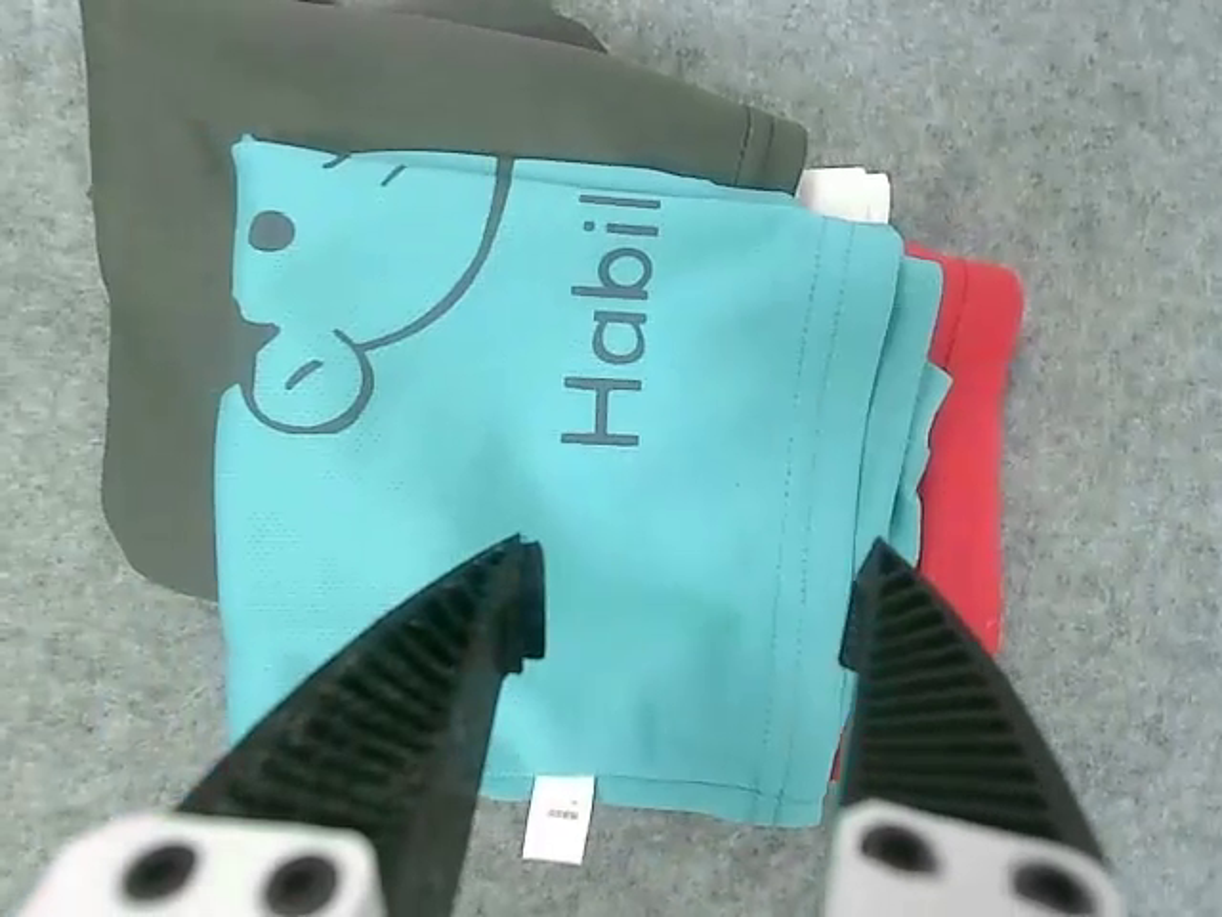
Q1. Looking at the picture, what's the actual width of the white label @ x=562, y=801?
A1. Approximately 0.014 metres.

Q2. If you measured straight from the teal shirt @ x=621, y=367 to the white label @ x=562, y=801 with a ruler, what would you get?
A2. Approximately 0.103 metres.

